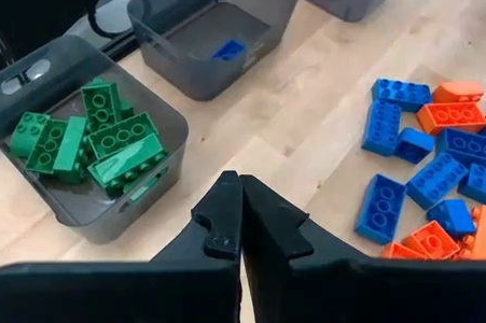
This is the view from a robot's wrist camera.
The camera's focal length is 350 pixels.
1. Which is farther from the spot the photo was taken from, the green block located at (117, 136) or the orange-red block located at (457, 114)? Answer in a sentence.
Comparing the orange-red block located at (457, 114) and the green block located at (117, 136), the more distant object is the orange-red block.
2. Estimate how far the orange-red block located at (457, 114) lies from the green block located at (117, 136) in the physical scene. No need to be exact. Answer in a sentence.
The estimated distance from the orange-red block located at (457, 114) to the green block located at (117, 136) is 15 inches.
